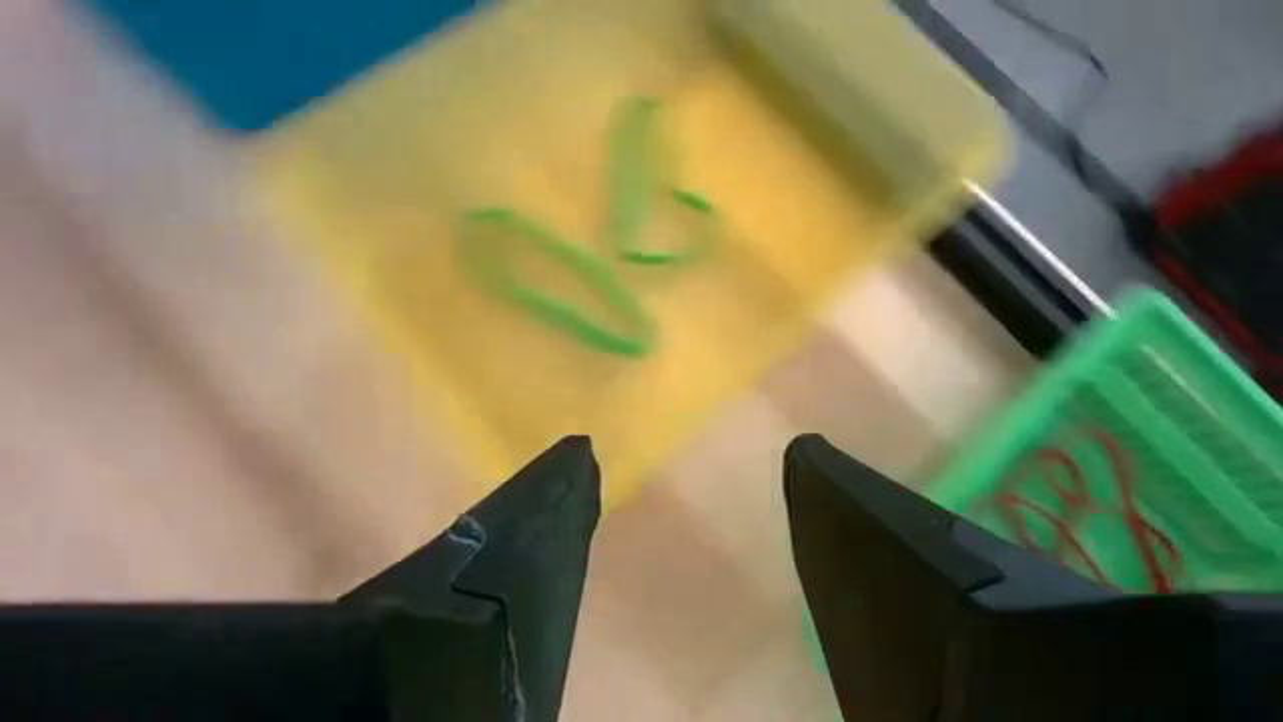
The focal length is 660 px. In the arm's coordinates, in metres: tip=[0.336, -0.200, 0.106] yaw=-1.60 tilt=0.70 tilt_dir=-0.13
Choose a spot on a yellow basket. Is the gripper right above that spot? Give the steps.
Yellow basket: at (830, 159)
Spot straight below the gripper: (642, 524)
Error right in the picture: about 0.073 m
Error up in the picture: about 0.139 m
Picture right, in the arm's axes = (cos(yaw), sin(yaw)) = (cos(-1.60), sin(-1.60)) = (-0.029, -1.000)
Picture up, in the arm's axes = (-sin(yaw), cos(yaw)) = (1.000, -0.029)
Move = error right * picture right + error up * picture up = 0.073 * (-0.029, -1.000) + 0.139 * (1.000, -0.029) = (0.137, -0.077) m
Goal = tip + move = (0.336, -0.200) + (0.137, -0.077) = (0.473, -0.277) m
Distance to move = sqrt(0.137^2 + (-0.077)^2) = 0.157 m
Lined up (within 0.02 m)? 0.157 >= 0.02, so no
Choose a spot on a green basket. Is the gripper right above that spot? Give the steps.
Green basket: at (1119, 472)
Spot straight below the gripper: (642, 524)
Error right in the picture: about 0.173 m
Error up in the picture: about 0.019 m
Picture right, in the arm's axes = (cos(yaw), sin(yaw)) = (cos(-1.60), sin(-1.60)) = (-0.029, -1.000)
Picture up, in the arm's axes = (-sin(yaw), cos(yaw)) = (1.000, -0.029)
Move = error right * picture right + error up * picture up = 0.173 * (-0.029, -1.000) + 0.019 * (1.000, -0.029) = (0.014, -0.174) m
Goal = tip + move = (0.336, -0.200) + (0.014, -0.174) = (0.350, -0.374) m
Distance to move = sqrt(0.014^2 + (-0.174)^2) = 0.175 m
Lined up (within 0.02 m)? 0.175 >= 0.02, so no
